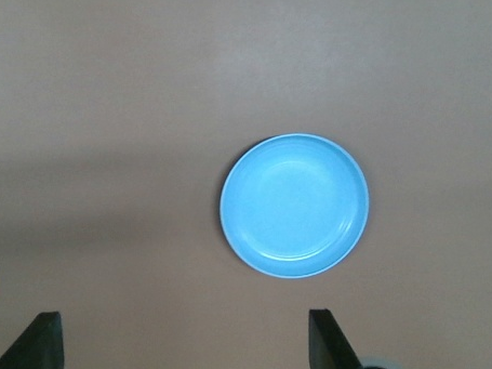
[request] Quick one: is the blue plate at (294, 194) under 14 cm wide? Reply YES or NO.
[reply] NO
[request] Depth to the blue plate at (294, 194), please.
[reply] ~56.9 cm
